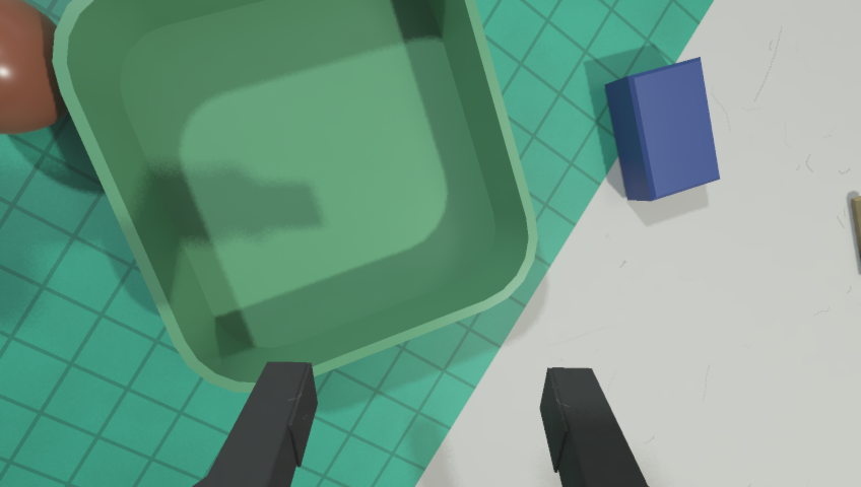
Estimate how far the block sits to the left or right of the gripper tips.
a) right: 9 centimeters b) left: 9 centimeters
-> a
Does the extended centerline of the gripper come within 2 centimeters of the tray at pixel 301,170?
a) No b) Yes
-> a
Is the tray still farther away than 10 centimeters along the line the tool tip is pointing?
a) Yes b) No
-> b
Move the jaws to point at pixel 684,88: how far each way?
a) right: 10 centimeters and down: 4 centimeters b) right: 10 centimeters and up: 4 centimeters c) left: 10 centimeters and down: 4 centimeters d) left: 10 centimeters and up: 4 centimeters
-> b
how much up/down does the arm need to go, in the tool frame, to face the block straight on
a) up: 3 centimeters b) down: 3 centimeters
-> a
